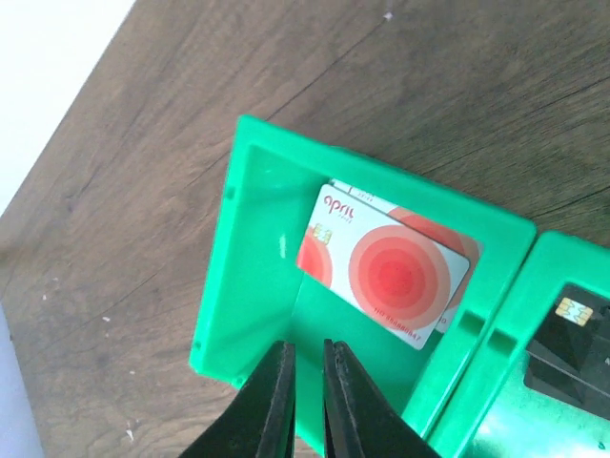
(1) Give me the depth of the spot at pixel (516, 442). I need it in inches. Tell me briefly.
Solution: The z-distance from the camera to the spot at pixel (516, 442) is 7.1 inches.
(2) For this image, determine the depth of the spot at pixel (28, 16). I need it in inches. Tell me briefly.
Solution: The distance between the lens and the spot at pixel (28, 16) is 12.0 inches.
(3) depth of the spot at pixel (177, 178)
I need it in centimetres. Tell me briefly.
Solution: The estimated depth of the spot at pixel (177, 178) from the camera is 32.1 centimetres.
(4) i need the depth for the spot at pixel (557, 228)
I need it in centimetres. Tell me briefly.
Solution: The z-distance from the camera to the spot at pixel (557, 228) is 16.5 centimetres.
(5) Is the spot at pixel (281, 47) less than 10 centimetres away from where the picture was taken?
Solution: no
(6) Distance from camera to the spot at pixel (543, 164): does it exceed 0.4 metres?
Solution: no
